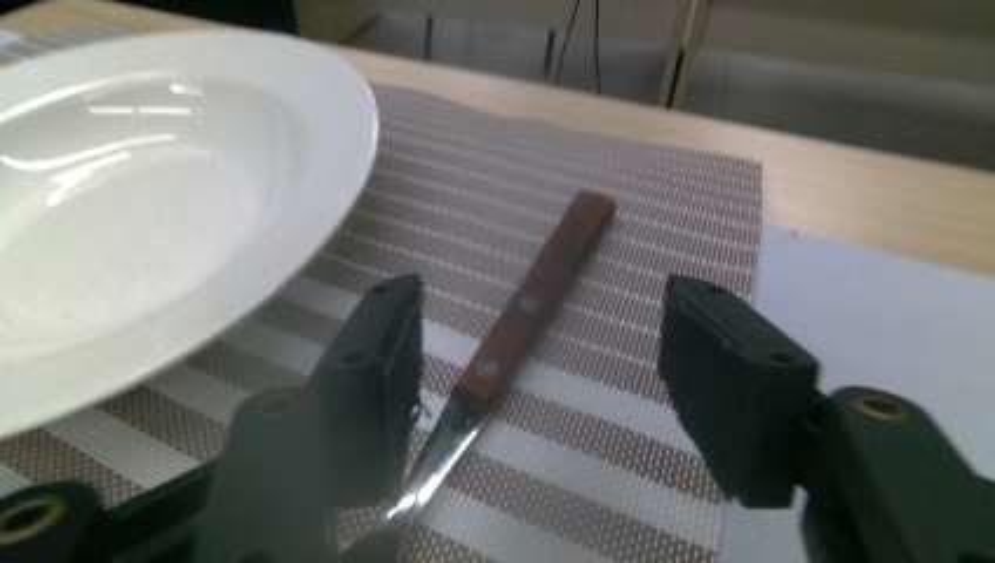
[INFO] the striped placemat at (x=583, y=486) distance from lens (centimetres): 13.1
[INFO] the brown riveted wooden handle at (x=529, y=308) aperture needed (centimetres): 1.4
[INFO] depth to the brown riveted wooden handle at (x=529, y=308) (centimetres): 16.1
